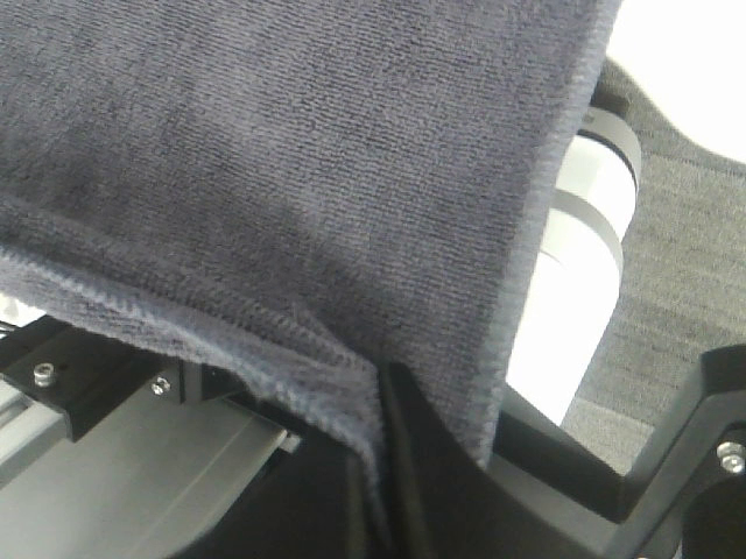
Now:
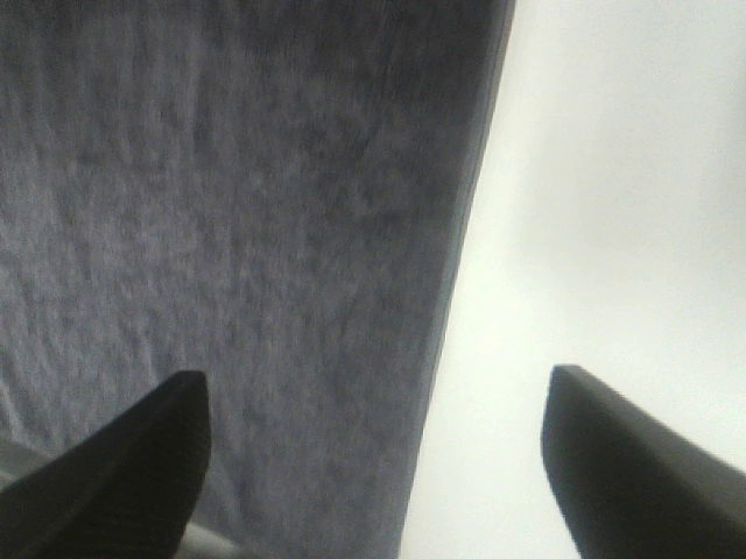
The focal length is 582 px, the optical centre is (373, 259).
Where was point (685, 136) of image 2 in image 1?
out of view
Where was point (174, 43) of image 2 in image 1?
out of view
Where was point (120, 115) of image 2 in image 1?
out of view
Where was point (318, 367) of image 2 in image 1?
out of view
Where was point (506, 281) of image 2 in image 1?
out of view
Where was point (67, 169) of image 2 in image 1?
out of view
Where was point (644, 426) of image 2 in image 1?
on the gripper
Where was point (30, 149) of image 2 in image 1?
out of view
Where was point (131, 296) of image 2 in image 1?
out of view
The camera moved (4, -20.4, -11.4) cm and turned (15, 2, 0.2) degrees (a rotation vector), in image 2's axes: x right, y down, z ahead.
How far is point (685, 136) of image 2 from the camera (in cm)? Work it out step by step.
Same point in image 1: out of view, so can't triangulate
Depth ≈ 22.3 cm
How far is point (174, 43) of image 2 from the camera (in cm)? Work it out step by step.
Same point in image 1: out of view, so can't triangulate
Depth ≈ 28.6 cm
